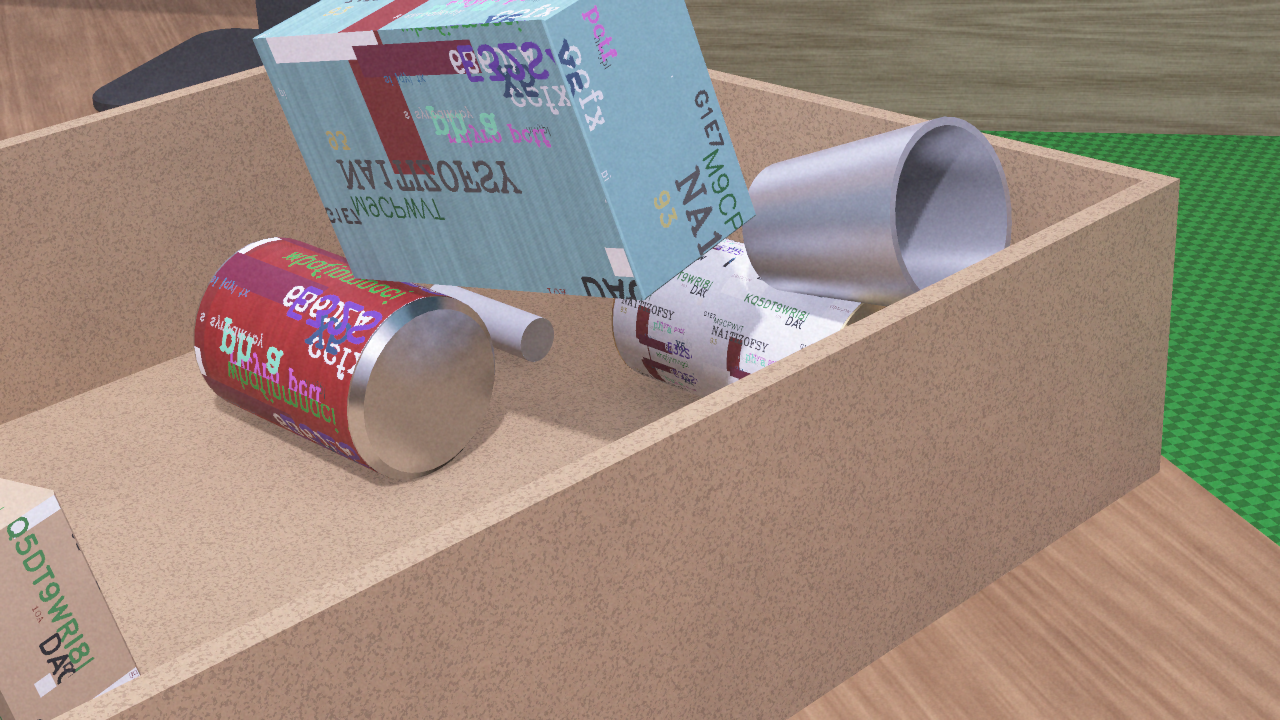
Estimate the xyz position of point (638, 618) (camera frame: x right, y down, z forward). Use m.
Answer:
(0.000, 0.074, 0.592)

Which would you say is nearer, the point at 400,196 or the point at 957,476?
the point at 957,476

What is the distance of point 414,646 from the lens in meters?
0.529

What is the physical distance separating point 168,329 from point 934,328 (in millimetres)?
404

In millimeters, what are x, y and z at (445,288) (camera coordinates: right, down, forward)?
(-89, -33, 943)

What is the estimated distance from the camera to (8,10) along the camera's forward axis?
5.024ft

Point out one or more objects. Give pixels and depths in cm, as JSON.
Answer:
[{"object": "can", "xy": [345, 356], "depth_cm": 78.2}, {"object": "cup", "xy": [852, 221], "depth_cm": 73.6}]

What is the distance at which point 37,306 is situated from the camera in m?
0.875

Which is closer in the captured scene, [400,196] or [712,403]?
[712,403]

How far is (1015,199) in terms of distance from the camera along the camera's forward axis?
2.612ft

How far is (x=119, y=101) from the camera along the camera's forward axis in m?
1.275

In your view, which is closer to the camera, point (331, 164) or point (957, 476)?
point (957, 476)

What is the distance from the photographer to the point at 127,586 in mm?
749

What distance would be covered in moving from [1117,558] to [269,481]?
328 millimetres

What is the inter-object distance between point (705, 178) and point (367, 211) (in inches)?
5.67

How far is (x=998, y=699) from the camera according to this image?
66.6 cm

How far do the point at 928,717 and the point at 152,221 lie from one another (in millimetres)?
429

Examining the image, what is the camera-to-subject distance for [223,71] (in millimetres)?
1325
